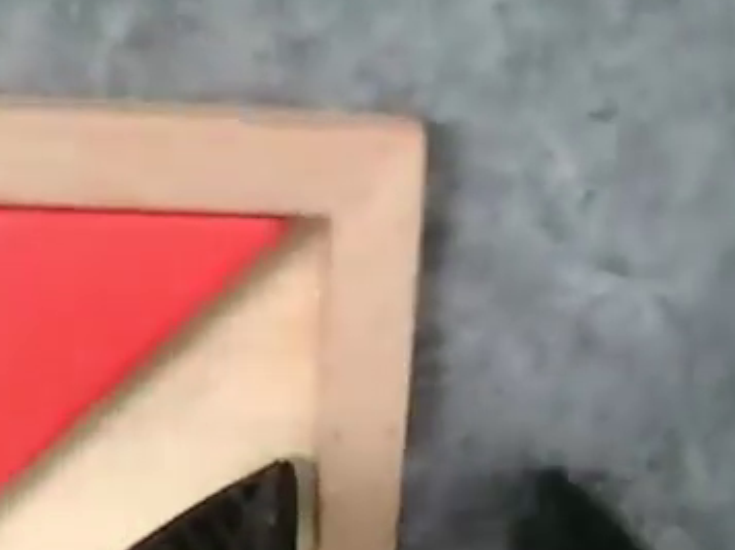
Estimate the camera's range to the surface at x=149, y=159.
About 3.8 in
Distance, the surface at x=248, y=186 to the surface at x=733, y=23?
About 2.2 in
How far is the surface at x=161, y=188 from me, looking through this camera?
About 3.9 in
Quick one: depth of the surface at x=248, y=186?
About 3.9 in
